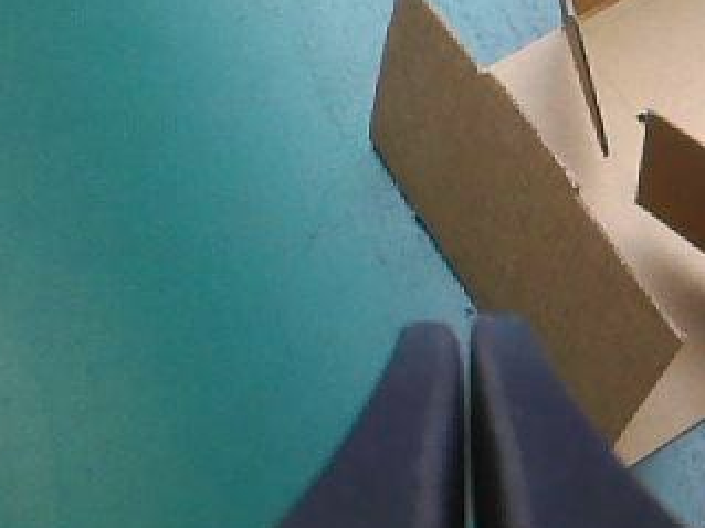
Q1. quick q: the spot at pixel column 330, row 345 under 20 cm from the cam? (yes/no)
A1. No

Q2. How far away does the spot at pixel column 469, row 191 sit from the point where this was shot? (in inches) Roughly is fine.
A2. About 16 in from the camera.

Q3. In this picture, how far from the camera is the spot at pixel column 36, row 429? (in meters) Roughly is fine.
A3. I'd say 0.46 m.

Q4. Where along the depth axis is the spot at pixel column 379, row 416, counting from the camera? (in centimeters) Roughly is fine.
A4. Estimated at 10 cm.

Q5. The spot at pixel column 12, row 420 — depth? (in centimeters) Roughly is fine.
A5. About 47 cm from the camera.

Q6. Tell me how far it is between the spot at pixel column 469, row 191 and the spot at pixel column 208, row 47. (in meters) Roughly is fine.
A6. About 0.18 m apart.

